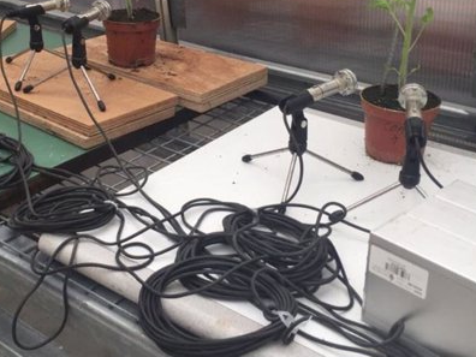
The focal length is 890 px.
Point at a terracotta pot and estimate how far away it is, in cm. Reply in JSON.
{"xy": [390, 123], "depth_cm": 123.5}
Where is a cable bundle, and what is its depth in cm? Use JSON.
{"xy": [65, 210], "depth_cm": 116.8}
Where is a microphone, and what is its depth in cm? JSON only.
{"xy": [412, 132], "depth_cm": 110.5}
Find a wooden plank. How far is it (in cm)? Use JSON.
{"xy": [66, 99], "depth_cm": 145.2}
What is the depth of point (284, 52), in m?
1.619
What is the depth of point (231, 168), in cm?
127.9
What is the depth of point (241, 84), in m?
1.524
